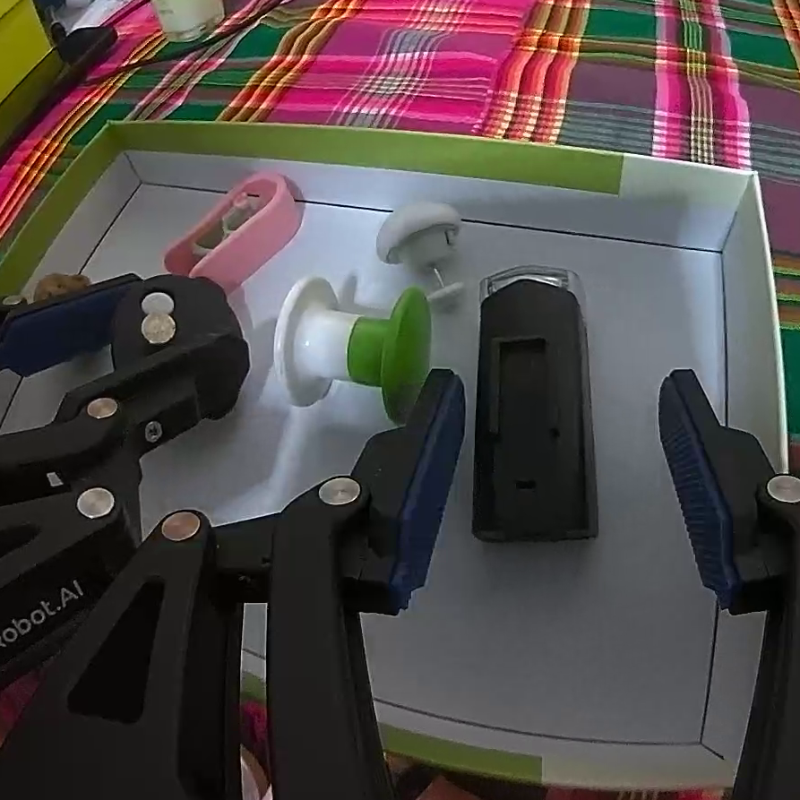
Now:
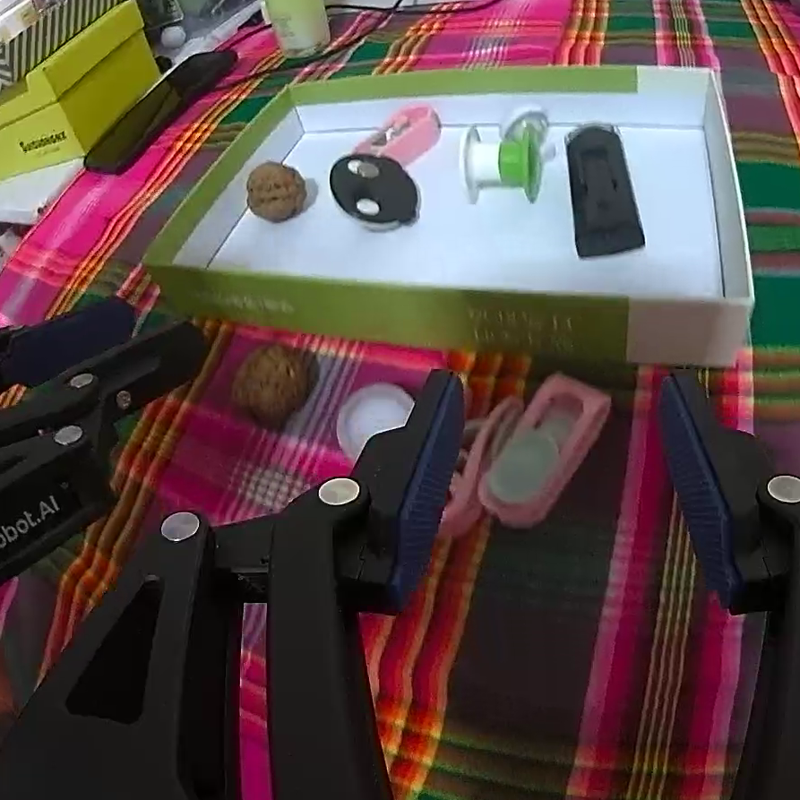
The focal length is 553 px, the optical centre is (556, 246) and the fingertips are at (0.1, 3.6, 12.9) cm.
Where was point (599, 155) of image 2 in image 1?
[533, 350]
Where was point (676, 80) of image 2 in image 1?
[684, 177]
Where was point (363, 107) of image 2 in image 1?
[205, 162]
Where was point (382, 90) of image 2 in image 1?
[230, 141]
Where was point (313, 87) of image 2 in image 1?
[148, 125]
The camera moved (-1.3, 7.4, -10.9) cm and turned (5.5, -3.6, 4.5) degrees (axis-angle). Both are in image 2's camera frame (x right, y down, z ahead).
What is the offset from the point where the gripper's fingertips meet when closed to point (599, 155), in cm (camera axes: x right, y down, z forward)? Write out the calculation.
Match in image 1: (533, 350)
Lens distortion: small
Corrected for the turn = (533, 350) rotated by (-5.5, 3.6, -4.5) degrees = (578, 406)
Parallax in y = 406 - 155 = 251 px
Pixels from centre = 406 - 246 = 160 px
Depth = (focal length * move down - pixels from centre * move ahead) / parallax = (553 * 7.4 - 160 * (-10.9)) / 251 = (4092.2 - (-1744)) / 251 = 5836.2 / 251 = 23.3 cm
Right of the camera = (x - centre x) * depth / focal length = (599 - 556) * 23.3 / 553 = 1.8 cm
Down from the camera = (y - centre y) * depth / focal length = (155 - 246) * 23.3 / 553 = -3.8 cm
From the fingertips = (right, down, depth) - fingertips = (1.8, -3.8, 23.3) - (0.1, 3.6, 12.9) = (1.7, -7.4, 10.4) cm
Between the fingers? no
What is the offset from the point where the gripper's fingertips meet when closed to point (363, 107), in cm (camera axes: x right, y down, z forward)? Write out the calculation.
Match in image 1: (205, 162)
Lens distortion: noticeable, but triangulation still works here
Corrected for the turn = (205, 162) rotated by (-5.5, 3.6, -4.5) degrees = (251, 243)
Parallax in y = 243 - 107 = 136 px
Pixels from centre = 243 - 246 = -3 px
Depth = (focal length * move down - pixels from centre * move ahead) / parallax = (553 * 7.4 - (-3) * (-10.9)) / 136 = (4092.2 - 32.7) / 136 = 4059.5 / 136 = 29.8 cm
Right of the camera: about -11.2 cm
Down from the camera: about -8.1 cm
From the fingertips = (right, down, depth) - fingertips = (-11.2, -8.1, 29.8) - (0.1, 3.6, 12.9) = (-11.3, -11.7, 16.9) cm
Between the fingers? no
